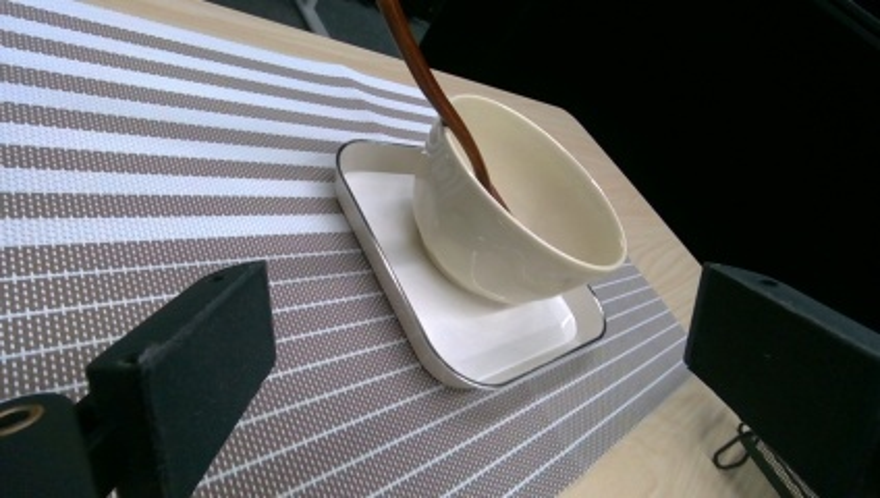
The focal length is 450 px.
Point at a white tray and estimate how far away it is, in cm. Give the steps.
Pixel: (484, 343)
Opposite edges: (336, 189), (549, 362)
Size in pixels = sqrt((549 - 336)^2 + (362 - 189)^2) = 274 px
Actual size ≈ 14.5 cm
Depth = focal length * actual size / size in pixels = 450 * 14.5 / 274 = 23.8 cm
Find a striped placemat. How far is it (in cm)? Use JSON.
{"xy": [175, 129], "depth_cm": 20.8}
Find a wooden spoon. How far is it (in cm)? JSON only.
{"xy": [414, 67], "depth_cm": 18.1}
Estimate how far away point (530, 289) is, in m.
0.217
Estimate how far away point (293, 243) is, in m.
0.205
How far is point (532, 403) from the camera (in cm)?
22.7
